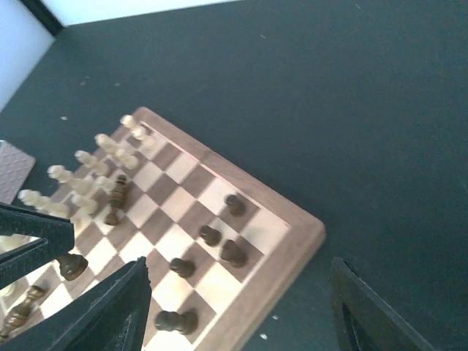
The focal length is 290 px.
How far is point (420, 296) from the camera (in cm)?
21.5
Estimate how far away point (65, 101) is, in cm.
50.5
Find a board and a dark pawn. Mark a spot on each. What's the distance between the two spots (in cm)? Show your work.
Board: pixel (180, 183), depth ≈ 30.5 cm
Dark pawn: pixel (184, 323), depth ≈ 21.8 cm
Gap across the image ≈ 10.7 cm
Depth gap = 30.5 - 21.8 = 8.7 cm
Total distance = √(gap across the image² + depth gap²) = √(10.7² + 8.7²) = 13.8 cm
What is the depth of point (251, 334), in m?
0.23
